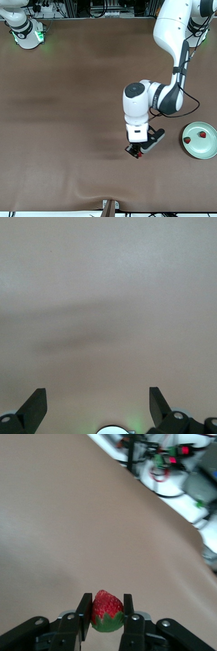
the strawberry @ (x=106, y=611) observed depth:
13.5 centimeters
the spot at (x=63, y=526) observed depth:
32.3 centimeters
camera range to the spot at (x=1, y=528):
30.3 centimeters
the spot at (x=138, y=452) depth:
40.6 centimeters
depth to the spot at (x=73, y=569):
30.2 centimeters
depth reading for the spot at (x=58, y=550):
30.8 centimeters
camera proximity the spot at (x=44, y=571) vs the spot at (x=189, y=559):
the spot at (x=44, y=571)
